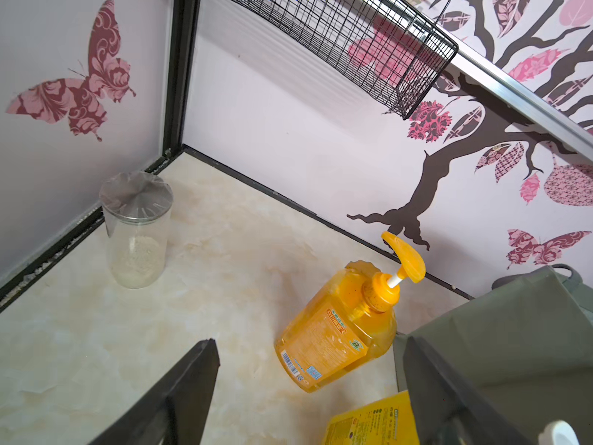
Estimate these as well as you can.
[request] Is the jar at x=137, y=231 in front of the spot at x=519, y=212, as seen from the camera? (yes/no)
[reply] yes
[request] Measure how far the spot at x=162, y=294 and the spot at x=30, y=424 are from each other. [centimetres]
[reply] approx. 15.8 cm
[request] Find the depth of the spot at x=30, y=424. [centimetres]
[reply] approx. 26.5 cm
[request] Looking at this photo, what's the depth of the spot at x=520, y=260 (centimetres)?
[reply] approx. 65.5 cm
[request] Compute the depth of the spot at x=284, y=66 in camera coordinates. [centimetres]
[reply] approx. 45.9 cm
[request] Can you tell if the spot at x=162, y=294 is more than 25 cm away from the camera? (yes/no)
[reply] yes
